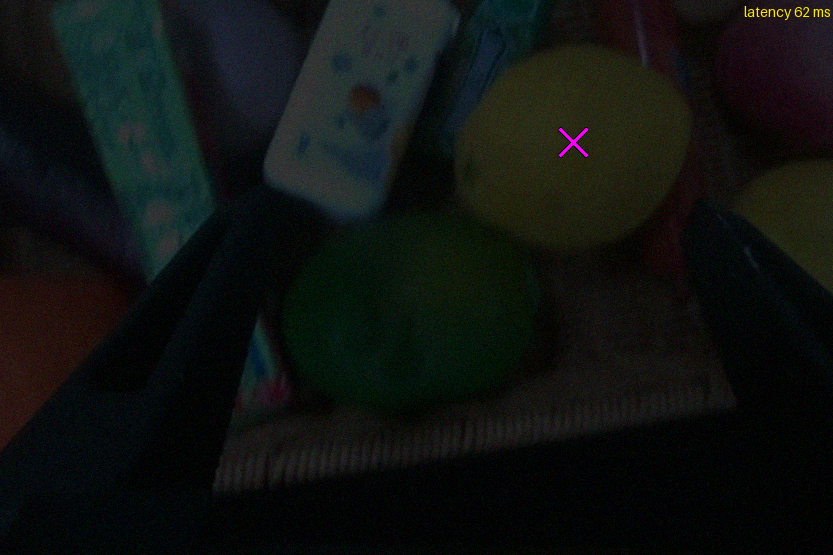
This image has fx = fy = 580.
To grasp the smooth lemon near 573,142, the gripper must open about 66 mm.
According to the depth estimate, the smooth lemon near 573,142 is 168 mm from the camera.
